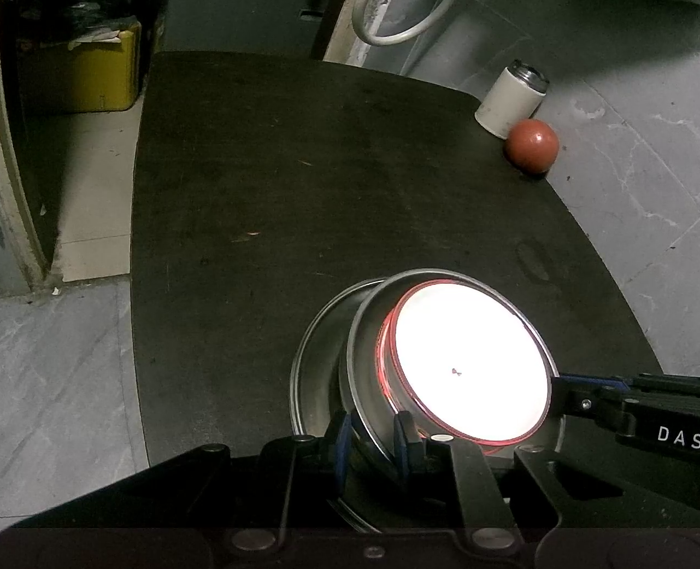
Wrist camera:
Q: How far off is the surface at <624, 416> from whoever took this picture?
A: 0.152 metres
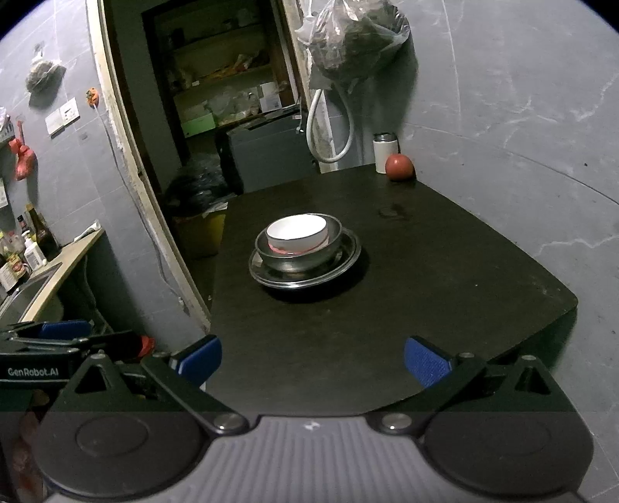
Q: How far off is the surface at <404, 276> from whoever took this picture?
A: 0.389 metres
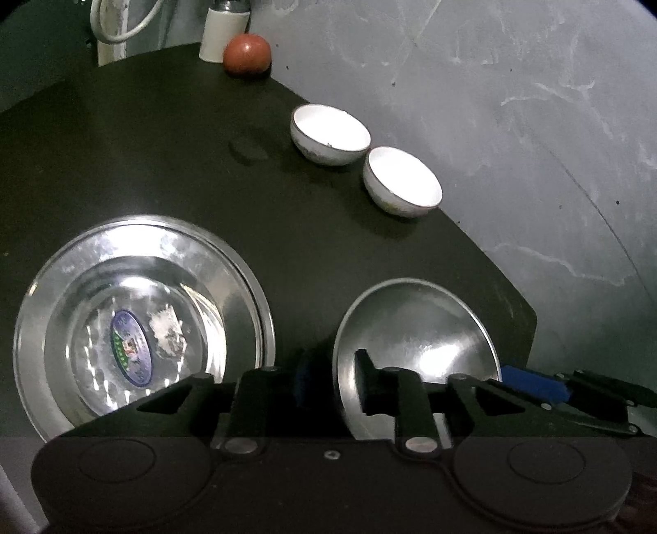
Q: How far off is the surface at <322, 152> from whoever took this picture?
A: 0.279 metres
